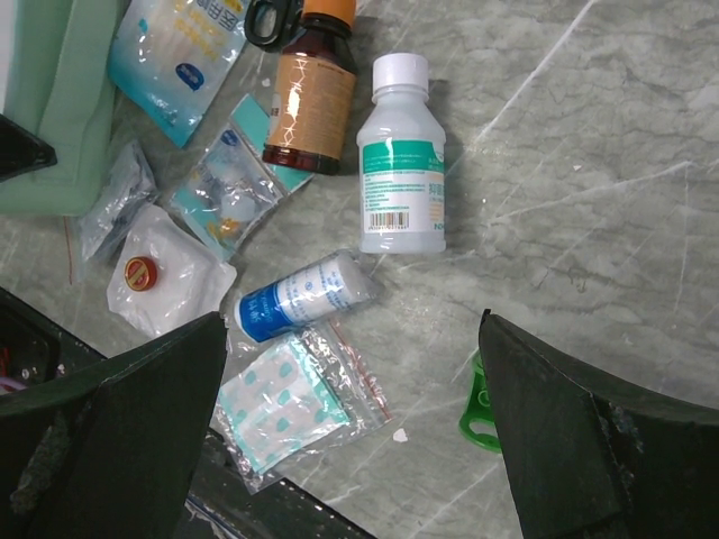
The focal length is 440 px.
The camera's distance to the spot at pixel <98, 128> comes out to 35 cm.
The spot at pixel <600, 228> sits 22 cm from the camera.
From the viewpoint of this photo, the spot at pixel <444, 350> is 25 cm away.
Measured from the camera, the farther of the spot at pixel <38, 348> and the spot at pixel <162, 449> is the spot at pixel <38, 348>.
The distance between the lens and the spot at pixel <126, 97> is 35 cm.
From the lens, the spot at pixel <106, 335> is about 38 cm away.
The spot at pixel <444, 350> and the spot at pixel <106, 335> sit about 30 cm from each other.
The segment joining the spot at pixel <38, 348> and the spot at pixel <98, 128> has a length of 22 cm.
